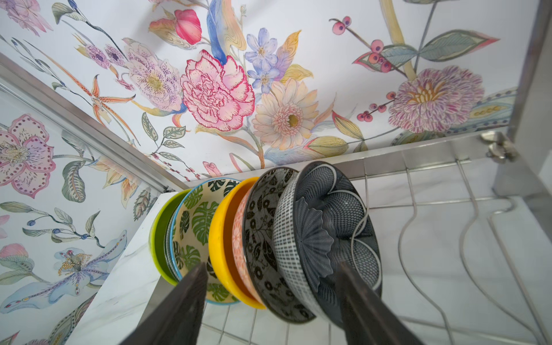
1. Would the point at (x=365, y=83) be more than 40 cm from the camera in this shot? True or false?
false
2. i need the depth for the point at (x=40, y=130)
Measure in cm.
48 cm
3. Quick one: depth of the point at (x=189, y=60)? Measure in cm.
30 cm
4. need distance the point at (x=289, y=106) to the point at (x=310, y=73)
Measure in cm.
6 cm
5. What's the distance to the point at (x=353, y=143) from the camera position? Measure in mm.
314 mm
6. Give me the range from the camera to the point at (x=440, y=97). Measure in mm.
233 mm
